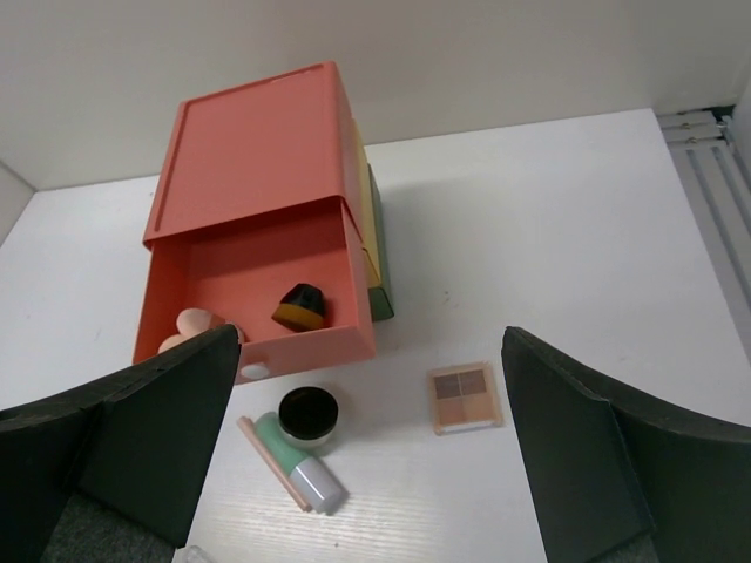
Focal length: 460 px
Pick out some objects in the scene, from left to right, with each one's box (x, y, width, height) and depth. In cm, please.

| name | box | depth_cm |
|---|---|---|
| red drawer box | [134, 198, 242, 177] | 44.4 |
| green silver bottle | [255, 412, 91, 101] | 45.1 |
| eyeshadow palette | [428, 362, 74, 73] | 47.7 |

